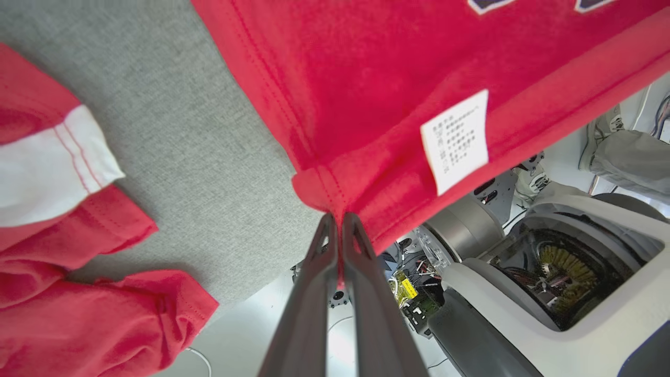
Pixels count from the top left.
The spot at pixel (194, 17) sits 10 cm from the camera.
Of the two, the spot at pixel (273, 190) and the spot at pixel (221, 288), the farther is the spot at pixel (221, 288).
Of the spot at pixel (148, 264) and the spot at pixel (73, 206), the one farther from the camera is the spot at pixel (148, 264).
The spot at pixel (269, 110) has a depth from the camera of 12 cm.
